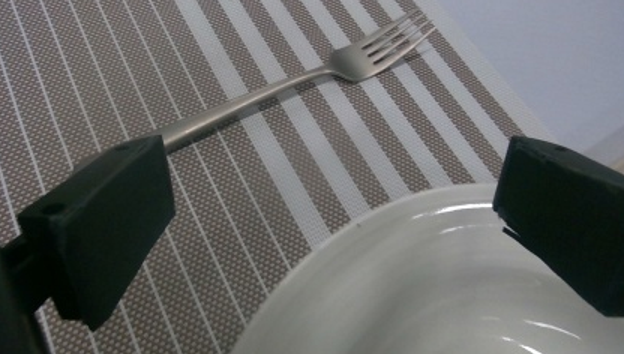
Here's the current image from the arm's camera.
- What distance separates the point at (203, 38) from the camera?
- The scene depth at the point at (203, 38) is 0.173 m.
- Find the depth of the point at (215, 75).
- The distance between the lens and the point at (215, 75) is 0.166 m.
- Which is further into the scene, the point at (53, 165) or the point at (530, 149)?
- Of the two, the point at (53, 165) and the point at (530, 149), the farther is the point at (53, 165).
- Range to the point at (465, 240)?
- The camera is separated from the point at (465, 240) by 0.118 m.
